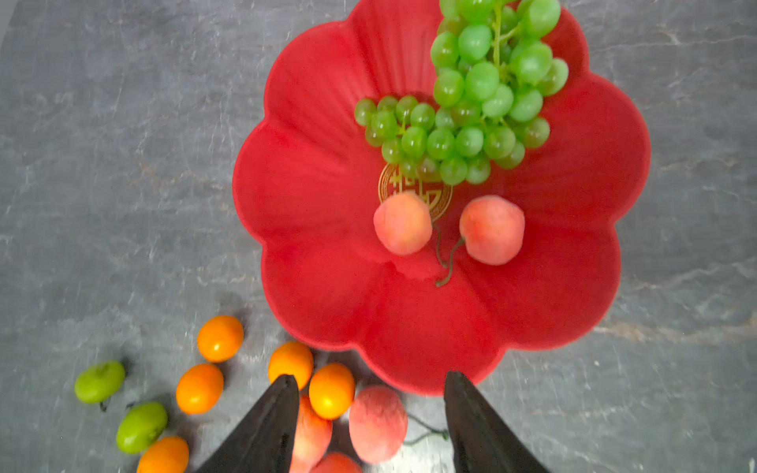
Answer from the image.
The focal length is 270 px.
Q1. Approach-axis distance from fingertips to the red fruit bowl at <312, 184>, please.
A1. About 15.1 centimeters.

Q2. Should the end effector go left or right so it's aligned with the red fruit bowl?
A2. Easy: left.

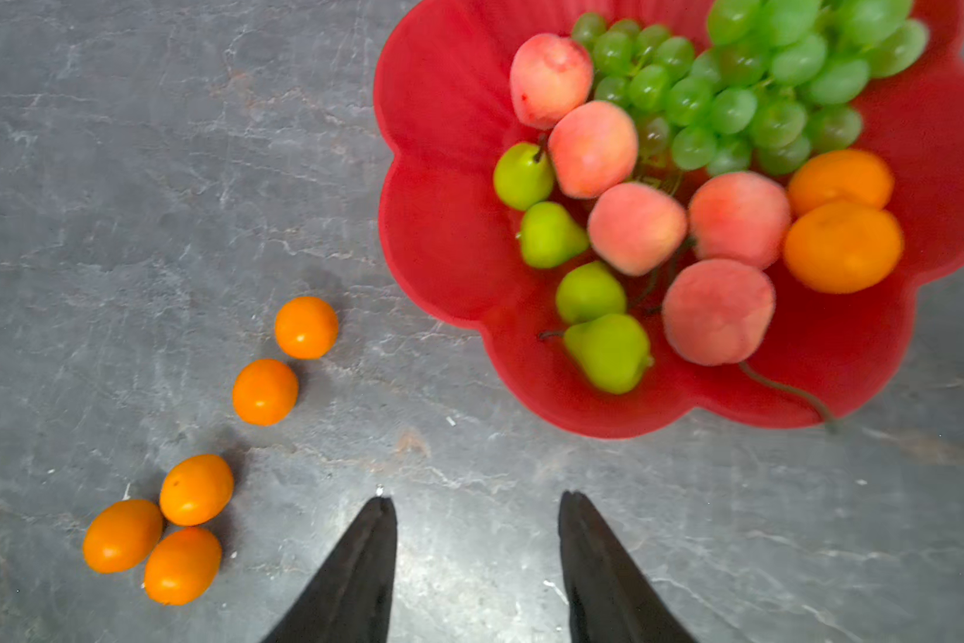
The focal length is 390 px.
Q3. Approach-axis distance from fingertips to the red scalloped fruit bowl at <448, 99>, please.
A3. About 16.9 centimeters.

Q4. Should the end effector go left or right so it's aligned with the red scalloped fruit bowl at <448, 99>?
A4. Easy: left.

